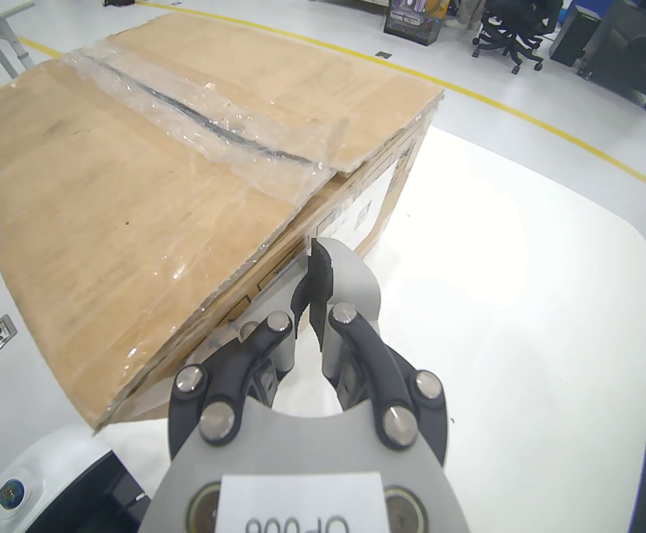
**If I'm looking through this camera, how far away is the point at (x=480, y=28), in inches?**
89.9 inches

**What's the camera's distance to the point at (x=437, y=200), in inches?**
13.0 inches

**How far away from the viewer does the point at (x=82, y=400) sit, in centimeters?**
7.1 centimeters

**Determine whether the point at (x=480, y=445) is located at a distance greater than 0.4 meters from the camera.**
no

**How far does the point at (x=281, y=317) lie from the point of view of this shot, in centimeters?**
8.7 centimeters

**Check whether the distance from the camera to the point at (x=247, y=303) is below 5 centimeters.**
no

